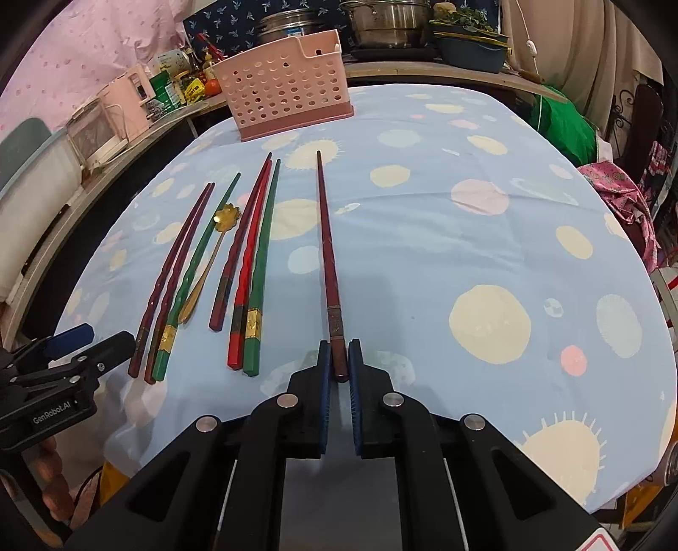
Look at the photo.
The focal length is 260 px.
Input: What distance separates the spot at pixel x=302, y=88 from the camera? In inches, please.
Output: Close to 11.5 inches.
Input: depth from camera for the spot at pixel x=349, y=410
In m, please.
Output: 0.111 meters.
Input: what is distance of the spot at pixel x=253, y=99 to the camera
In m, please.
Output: Estimated at 0.301 meters.
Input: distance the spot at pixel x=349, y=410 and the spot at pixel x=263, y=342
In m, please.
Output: roughly 0.062 meters
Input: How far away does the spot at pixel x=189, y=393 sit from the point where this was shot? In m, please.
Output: The camera is 0.128 meters from the spot at pixel x=189, y=393.
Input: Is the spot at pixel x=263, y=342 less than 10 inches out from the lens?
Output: Yes.
